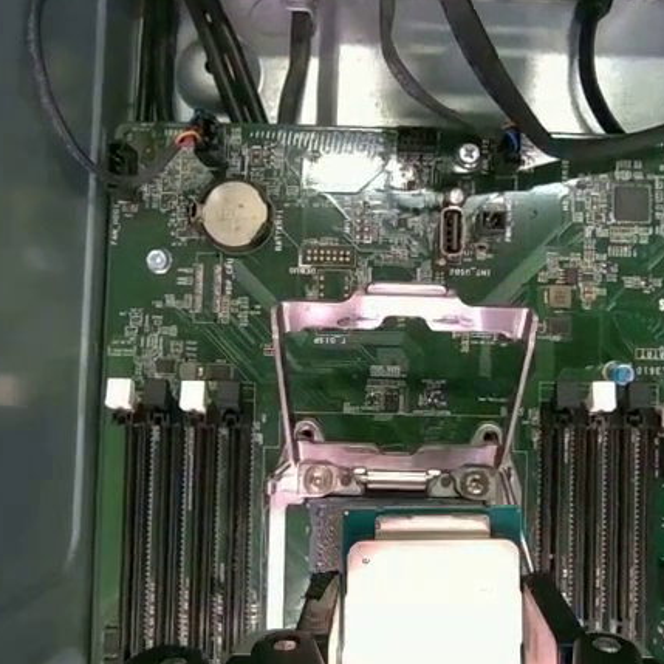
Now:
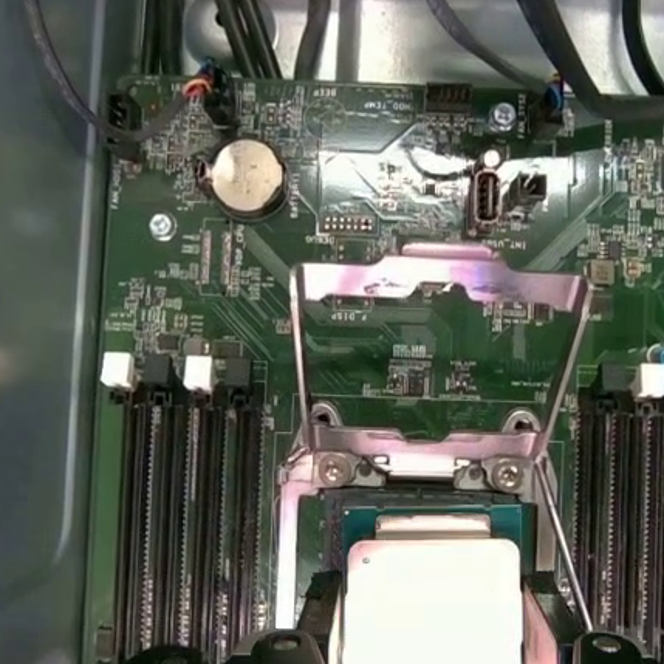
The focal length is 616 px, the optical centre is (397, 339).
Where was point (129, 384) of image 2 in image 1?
[130, 406]
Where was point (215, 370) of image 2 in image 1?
[208, 391]
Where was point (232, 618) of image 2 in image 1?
[227, 617]
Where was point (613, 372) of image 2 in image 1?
[569, 389]
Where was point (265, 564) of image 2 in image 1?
[256, 567]
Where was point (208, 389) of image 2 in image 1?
[201, 409]
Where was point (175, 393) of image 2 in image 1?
[172, 414]
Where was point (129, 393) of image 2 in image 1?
[130, 414]
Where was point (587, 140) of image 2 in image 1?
[546, 174]
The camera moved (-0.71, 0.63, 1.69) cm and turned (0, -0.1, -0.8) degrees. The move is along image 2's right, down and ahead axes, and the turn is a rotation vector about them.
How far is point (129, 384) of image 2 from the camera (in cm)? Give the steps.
Match in image 1: (130, 406)
Lens distortion: small
Without the rotation = (130, 406) rotated by (0, 0.1, 0.8) degrees = (130, 402)
Shift in y = 402 - 384 = 18 px
Pixels from centre = 402 - 339 = 63 px
Depth = (focal length * move down - pixels from centre * move ahead) / shift = (616 * 0.63 - 63 * 1.69) / 18 = (388.08 - 106.47) / 18 = 281.61 / 18 = 15.6 cm
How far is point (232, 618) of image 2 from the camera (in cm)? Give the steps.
Match in image 1: (227, 617)
Lens distortion: small
Without the rotation = (227, 617) rotated by (0, 0.1, 0.8) degrees = (224, 614)
Shift in x = 224 - 232 = -8 px, too small to triangulate
Depth by eye ~ 16.8 cm
